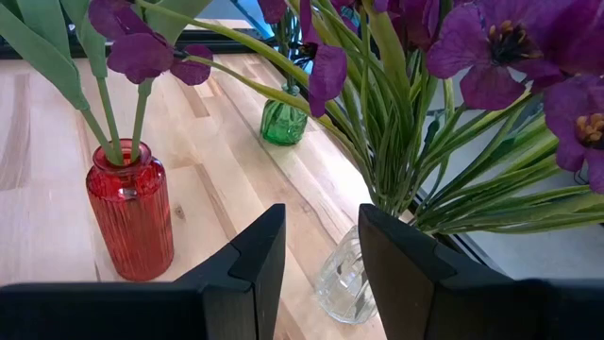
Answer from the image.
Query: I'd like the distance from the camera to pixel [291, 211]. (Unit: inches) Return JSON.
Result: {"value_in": 14.7}
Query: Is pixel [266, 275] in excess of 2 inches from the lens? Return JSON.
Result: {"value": true}
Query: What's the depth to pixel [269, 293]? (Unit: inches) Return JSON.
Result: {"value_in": 2.8}
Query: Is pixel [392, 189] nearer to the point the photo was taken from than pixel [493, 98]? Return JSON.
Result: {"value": false}
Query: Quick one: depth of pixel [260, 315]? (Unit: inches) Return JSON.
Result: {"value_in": 2.4}
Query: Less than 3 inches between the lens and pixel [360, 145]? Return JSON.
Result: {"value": false}
